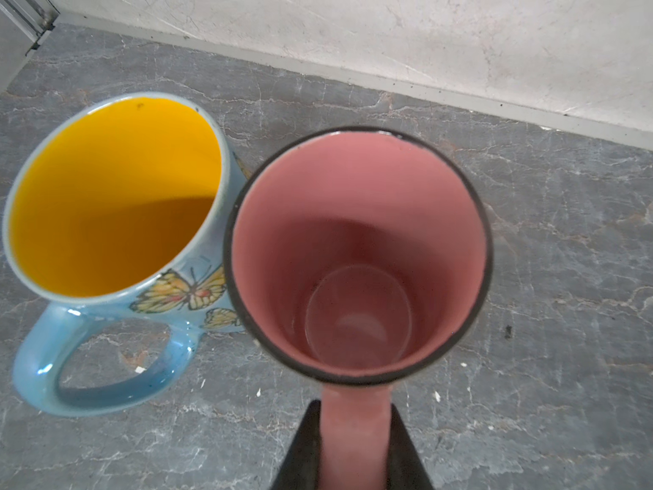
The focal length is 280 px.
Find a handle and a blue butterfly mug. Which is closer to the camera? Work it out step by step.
Handle: at (64, 327), depth ≈ 10.6 cm
Blue butterfly mug: at (125, 188), depth ≈ 14.4 cm
Compare the depths: 10.6 < 14.4
Answer: handle
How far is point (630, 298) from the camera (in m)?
0.20
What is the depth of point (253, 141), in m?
0.26
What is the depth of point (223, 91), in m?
0.27
